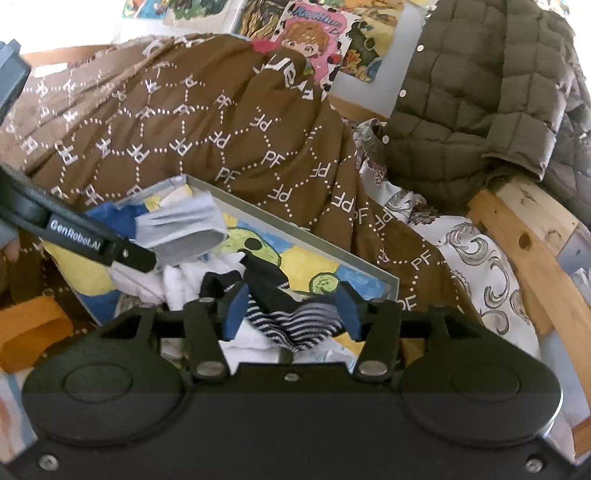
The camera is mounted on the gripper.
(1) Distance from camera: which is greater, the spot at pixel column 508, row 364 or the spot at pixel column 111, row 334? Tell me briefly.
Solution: The spot at pixel column 111, row 334 is farther.
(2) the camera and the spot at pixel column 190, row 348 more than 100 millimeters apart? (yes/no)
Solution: no
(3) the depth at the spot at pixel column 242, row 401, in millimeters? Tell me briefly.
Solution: Roughly 46 millimeters.
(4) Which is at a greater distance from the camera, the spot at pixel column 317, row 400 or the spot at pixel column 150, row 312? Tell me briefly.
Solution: The spot at pixel column 150, row 312 is further away.
